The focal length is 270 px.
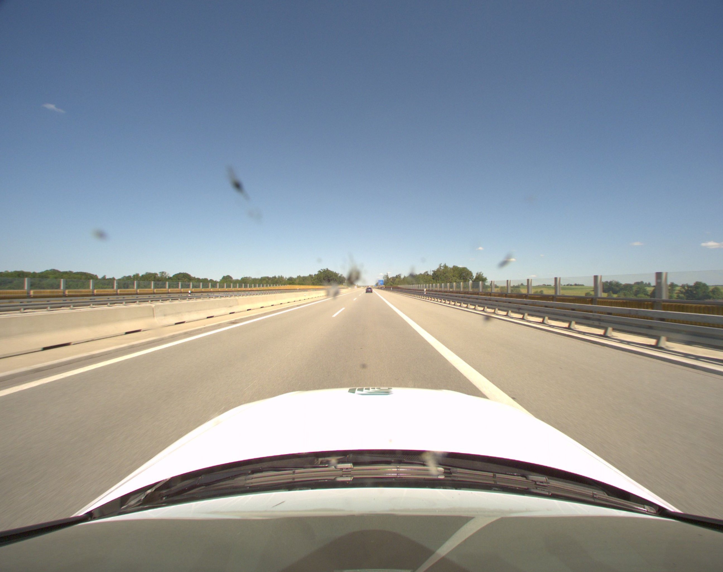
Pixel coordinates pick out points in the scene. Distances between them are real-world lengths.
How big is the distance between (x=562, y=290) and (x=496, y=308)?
495 centimetres

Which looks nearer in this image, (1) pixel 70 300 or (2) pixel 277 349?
(2) pixel 277 349

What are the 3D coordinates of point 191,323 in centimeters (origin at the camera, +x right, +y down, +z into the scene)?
(-686, 151, 1062)

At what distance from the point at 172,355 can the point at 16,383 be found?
2.25 meters

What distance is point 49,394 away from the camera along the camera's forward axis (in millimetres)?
4024

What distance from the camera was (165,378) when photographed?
15.2 feet

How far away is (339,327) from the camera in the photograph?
1033 centimetres

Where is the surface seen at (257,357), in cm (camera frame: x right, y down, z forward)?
(-238, 157, 590)

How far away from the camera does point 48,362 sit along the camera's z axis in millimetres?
5350

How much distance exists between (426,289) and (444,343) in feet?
101

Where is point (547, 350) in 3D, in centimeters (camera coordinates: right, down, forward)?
(412, 149, 615)

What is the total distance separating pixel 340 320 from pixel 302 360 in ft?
22.3

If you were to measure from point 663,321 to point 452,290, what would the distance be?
18106 mm

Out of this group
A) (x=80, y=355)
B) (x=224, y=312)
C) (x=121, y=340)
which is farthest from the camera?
(x=224, y=312)

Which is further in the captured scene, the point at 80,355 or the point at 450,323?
the point at 450,323

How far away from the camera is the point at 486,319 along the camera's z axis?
39.2 feet

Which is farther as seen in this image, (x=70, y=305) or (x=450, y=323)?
(x=70, y=305)

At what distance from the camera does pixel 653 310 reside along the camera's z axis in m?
6.27

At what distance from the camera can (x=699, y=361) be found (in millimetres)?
4900

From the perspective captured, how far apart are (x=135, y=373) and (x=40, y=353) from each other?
3034 millimetres

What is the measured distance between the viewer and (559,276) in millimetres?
11288

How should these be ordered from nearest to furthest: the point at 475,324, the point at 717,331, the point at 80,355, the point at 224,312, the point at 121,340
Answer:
the point at 717,331 → the point at 80,355 → the point at 121,340 → the point at 475,324 → the point at 224,312

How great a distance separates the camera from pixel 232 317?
13.0m
